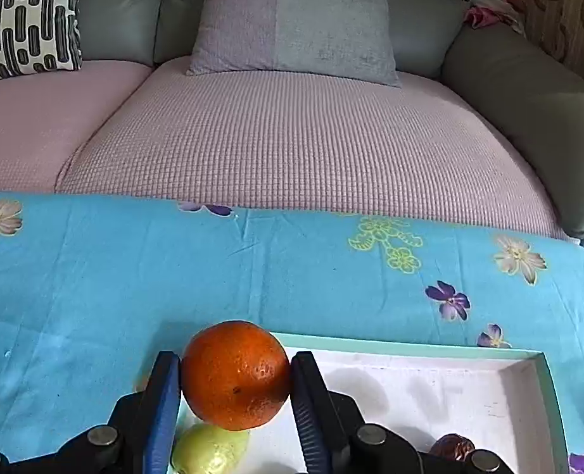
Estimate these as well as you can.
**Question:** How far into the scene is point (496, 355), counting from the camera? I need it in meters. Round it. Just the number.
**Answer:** 0.28

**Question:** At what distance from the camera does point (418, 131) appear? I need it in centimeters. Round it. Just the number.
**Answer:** 56

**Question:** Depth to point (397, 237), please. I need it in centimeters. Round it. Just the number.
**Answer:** 40

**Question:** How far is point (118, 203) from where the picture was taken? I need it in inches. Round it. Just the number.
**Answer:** 15

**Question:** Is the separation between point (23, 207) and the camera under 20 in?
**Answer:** yes

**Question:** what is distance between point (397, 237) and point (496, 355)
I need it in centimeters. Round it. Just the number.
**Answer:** 16

